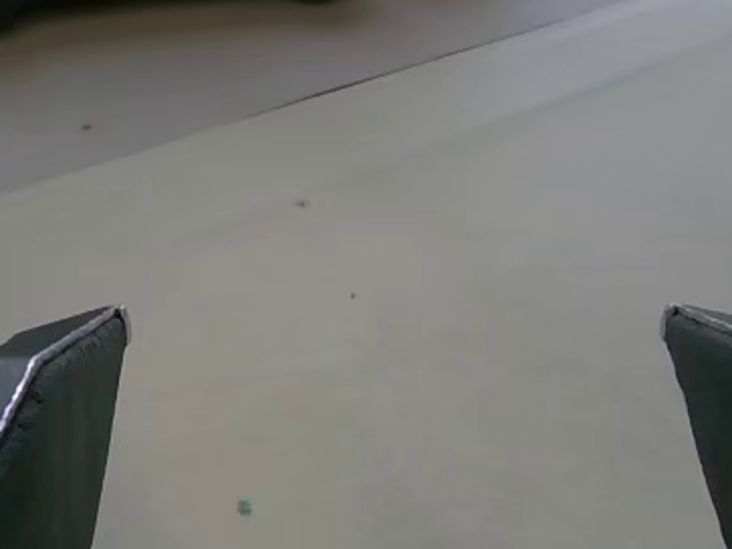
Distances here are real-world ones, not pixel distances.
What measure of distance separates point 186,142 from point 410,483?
0.16 meters

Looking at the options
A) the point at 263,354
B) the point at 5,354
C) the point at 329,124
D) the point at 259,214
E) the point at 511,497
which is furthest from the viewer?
the point at 329,124

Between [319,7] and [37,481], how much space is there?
0.36 metres

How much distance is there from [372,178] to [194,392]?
0.11m

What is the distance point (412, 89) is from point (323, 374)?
167 mm

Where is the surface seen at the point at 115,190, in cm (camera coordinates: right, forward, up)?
(-8.3, 25.9, 2.8)

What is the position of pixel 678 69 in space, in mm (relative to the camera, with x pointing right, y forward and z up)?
(138, 356, 91)

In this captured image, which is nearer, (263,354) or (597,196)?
(263,354)

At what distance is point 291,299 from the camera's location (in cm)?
22.3

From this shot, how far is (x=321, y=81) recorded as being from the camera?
33.2cm

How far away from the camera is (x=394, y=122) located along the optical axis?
30.7cm

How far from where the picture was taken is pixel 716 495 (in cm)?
9.3

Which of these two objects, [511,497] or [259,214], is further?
[259,214]

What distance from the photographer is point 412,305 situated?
0.22 meters

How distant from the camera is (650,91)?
0.34 m

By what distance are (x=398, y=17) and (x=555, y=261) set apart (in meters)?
0.20

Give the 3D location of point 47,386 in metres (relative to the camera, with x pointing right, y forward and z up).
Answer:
(-0.031, 0.075, -0.011)

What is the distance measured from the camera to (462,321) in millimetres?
219

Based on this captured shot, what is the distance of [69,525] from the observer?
3.12 inches

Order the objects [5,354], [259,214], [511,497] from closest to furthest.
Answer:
1. [5,354]
2. [511,497]
3. [259,214]

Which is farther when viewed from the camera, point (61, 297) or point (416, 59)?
point (416, 59)

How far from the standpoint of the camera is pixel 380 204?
0.26 metres

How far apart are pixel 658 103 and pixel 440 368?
0.18 m
